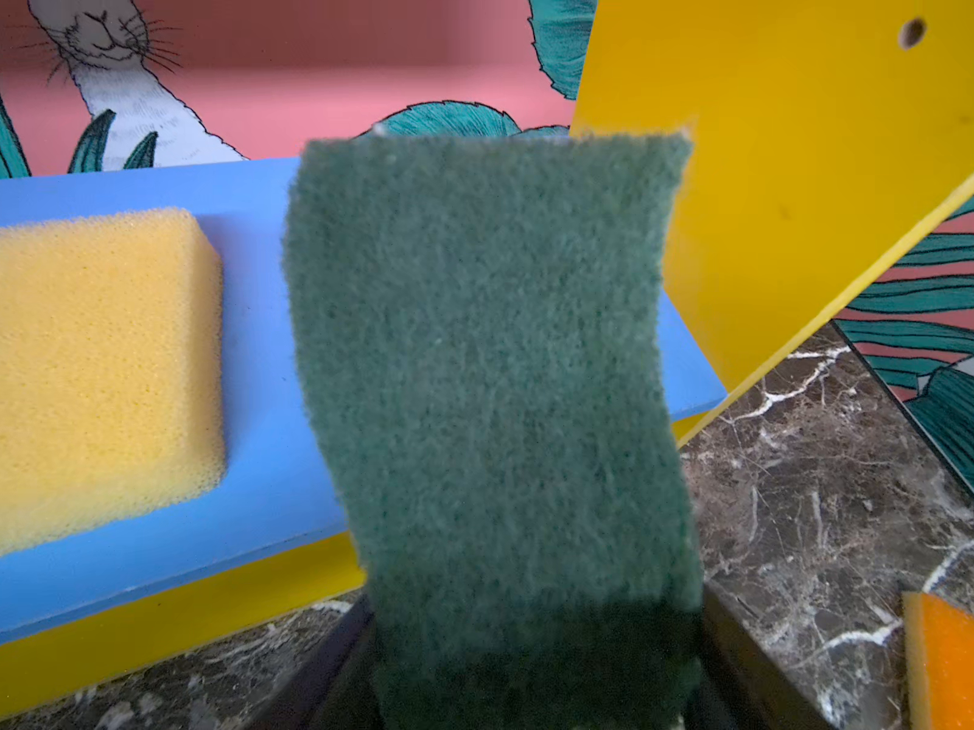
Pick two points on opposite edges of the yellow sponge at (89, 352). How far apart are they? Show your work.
True size: about 11.5 cm
Opposite edges: (87, 217), (92, 527)
Size in the image = sqrt((92 - 87)^2 + (527 - 217)^2) = 310 px
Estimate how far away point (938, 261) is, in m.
0.405
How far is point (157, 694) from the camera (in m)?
0.219
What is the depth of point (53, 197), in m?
0.199
